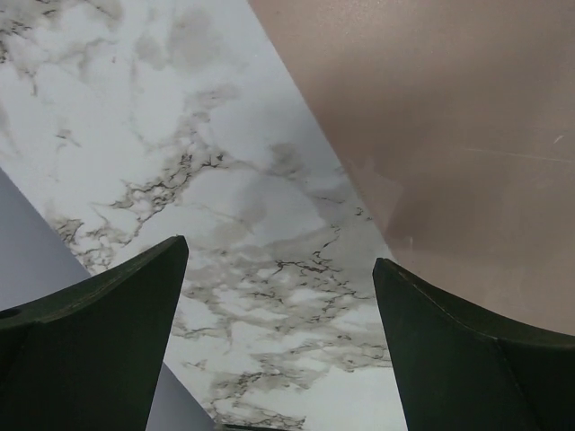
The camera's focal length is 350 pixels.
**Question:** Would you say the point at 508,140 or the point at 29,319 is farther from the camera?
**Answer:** the point at 508,140

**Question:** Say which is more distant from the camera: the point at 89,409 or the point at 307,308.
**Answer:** the point at 307,308

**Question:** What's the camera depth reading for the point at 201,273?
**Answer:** 22.7 centimeters

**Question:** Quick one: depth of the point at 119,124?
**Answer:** 18.8 centimeters

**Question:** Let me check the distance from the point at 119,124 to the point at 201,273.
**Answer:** 10.1 centimeters

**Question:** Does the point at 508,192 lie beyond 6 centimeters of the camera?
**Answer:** yep

